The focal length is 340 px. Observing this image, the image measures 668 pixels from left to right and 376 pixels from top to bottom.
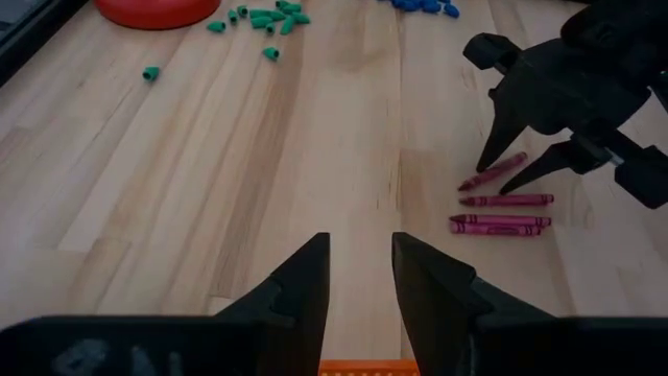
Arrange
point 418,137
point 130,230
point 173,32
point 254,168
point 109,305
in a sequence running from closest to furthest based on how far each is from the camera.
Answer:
1. point 109,305
2. point 130,230
3. point 254,168
4. point 418,137
5. point 173,32

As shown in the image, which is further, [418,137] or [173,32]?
[173,32]

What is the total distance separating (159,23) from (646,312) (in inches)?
21.69

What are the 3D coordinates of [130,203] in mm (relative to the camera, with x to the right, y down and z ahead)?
(-165, 10, 269)

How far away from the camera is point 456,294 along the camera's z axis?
0.065 meters

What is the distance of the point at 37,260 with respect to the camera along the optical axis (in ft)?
0.778

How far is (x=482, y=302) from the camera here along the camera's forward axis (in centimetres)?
6.2

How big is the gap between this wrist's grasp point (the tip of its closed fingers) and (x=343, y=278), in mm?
153

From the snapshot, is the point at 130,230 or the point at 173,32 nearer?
the point at 130,230

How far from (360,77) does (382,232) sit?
0.195 m

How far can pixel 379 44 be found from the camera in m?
0.425

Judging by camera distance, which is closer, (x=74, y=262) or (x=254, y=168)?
(x=74, y=262)

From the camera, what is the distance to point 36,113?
0.308 meters

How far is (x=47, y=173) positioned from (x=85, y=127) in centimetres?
5.3

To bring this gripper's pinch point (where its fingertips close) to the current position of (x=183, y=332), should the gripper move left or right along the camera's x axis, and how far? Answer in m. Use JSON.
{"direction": "left", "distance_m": 0.025}

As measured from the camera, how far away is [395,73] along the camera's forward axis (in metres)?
0.396

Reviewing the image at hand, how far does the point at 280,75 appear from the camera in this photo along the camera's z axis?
0.373 metres

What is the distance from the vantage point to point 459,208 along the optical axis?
301 mm

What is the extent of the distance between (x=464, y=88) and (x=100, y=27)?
0.429 metres

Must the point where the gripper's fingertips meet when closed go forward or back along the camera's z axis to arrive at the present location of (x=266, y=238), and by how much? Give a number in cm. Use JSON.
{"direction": "forward", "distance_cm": 15.6}

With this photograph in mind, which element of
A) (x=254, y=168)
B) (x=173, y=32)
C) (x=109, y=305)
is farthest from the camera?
(x=173, y=32)

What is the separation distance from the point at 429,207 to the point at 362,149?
83mm

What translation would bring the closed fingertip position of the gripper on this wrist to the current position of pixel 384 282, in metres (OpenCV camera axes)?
(0.027, 0.050, 0.147)

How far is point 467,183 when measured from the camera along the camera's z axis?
317mm

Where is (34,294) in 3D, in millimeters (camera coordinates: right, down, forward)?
(-203, 69, 225)

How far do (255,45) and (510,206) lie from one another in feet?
1.077

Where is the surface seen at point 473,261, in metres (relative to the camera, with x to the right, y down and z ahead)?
(0.112, 0.057, 0.274)
